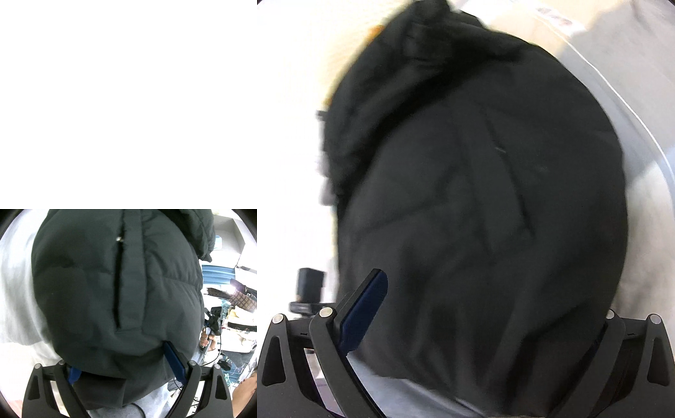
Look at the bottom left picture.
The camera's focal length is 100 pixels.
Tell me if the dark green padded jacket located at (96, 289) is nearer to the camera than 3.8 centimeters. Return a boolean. False
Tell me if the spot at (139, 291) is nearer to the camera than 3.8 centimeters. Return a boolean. False
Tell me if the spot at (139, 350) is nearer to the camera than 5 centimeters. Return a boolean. False
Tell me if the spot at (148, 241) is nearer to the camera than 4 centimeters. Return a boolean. False
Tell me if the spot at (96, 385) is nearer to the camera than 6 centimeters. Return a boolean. False
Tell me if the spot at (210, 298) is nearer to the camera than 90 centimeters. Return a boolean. False
